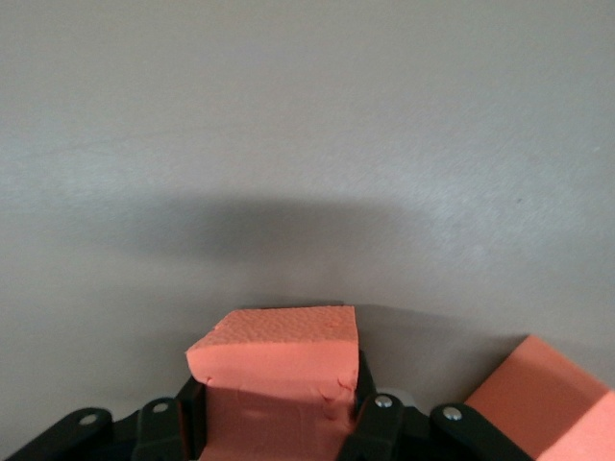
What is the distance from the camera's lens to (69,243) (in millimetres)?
208

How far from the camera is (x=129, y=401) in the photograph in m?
0.21

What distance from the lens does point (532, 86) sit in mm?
169

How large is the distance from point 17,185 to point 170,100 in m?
0.10

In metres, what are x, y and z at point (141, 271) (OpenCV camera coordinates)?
(-0.092, 0.022, 0.203)

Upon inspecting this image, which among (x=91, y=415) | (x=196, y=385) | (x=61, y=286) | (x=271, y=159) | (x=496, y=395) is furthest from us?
(x=61, y=286)

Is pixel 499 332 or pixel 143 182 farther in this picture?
pixel 143 182

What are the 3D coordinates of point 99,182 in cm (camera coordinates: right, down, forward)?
(-11.6, -2.7, 20.4)

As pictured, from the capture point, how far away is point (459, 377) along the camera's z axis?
7.09 inches

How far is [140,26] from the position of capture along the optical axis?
0.20m

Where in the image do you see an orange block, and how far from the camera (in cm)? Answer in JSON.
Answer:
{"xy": [274, 358], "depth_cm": 12.3}

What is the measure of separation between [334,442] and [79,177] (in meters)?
0.19

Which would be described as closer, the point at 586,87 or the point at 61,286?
the point at 586,87

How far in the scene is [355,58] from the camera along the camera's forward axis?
0.18 meters

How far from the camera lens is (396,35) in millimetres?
177

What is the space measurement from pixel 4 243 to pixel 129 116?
0.11 metres

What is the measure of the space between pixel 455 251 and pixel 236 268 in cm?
11.0

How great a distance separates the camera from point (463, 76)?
173mm
